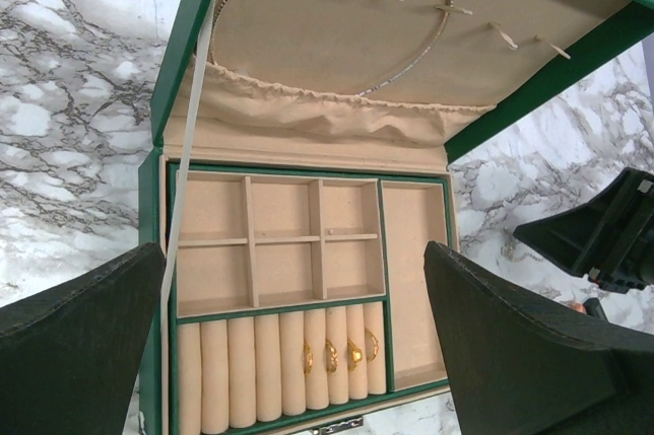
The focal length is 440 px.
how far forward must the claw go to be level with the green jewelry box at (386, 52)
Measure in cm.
12.9
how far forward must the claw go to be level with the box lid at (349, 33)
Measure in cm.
12.0
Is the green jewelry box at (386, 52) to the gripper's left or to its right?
right
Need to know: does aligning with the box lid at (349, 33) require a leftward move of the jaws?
No.
